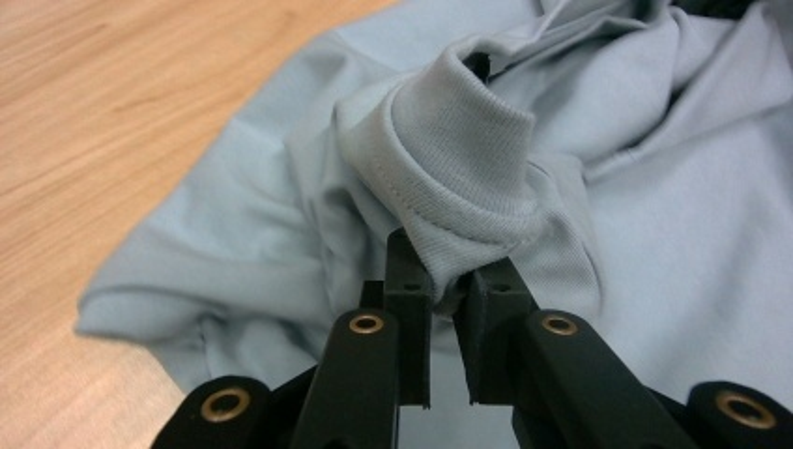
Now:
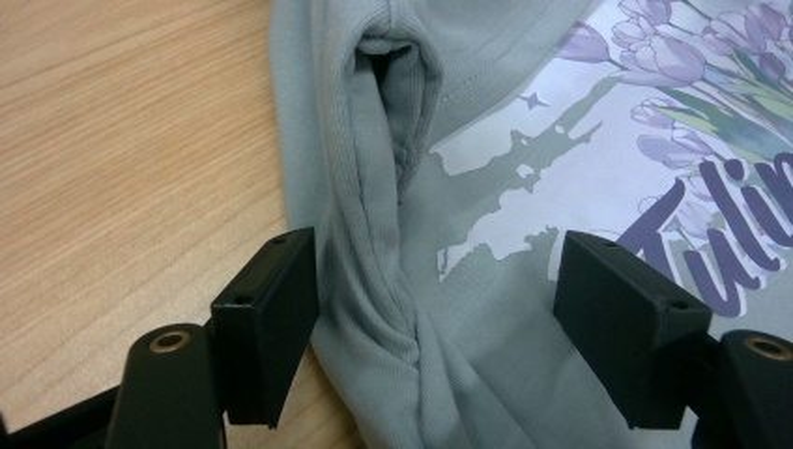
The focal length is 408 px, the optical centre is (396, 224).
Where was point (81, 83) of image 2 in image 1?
[39, 197]
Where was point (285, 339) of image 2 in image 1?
on the gripper
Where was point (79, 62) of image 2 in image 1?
[37, 179]
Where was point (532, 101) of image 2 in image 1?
hidden
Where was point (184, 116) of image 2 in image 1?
[128, 219]
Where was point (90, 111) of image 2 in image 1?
[48, 221]
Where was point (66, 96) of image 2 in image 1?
[26, 210]
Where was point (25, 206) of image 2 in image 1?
out of view
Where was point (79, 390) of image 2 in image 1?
out of view
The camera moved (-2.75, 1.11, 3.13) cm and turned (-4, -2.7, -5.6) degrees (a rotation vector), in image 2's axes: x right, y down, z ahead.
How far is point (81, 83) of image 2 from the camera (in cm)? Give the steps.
Same point in image 1: (39, 197)
Lens distortion: small
With the camera's turn undone = (39, 197) rotated by (4, 2.7, 5.6) degrees = (74, 137)
Parallax in y = 137 - 83 = 54 px
Pixels from centre = 137 - 224 = -87 px
Depth = (focal length * move down - pixels from centre * move ahead) / parallax = (408 * 1.11 - (-87) * 3.13) / 54 = (452.88 - (-272.31)) / 54 = 725.19 / 54 = 13.4 cm
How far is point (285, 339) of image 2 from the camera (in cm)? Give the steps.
Same point in image 1: it moves with the camera, so can't triangulate
Depth by eye ~ 7.2 cm
